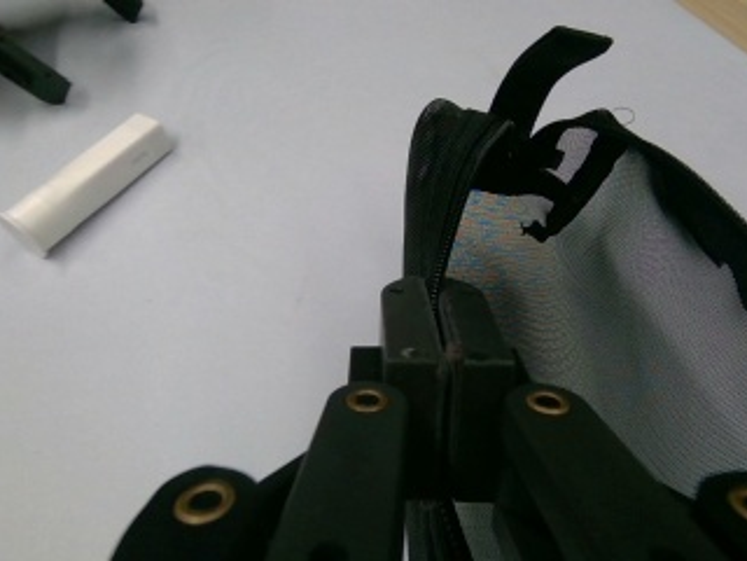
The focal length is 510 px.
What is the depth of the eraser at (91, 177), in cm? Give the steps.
Real size ≈ 8.8 cm
Opposite edges: (17, 237), (157, 125)
Size in the image = √((157 - 17)² + (237 - 125)²) = 179 px
Distance from the camera = focal length × real size / size in the image = 510 × 8.8 / 179 = 25.1 cm
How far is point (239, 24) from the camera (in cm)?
35.7
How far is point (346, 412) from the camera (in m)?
0.07
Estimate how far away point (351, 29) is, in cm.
34.7
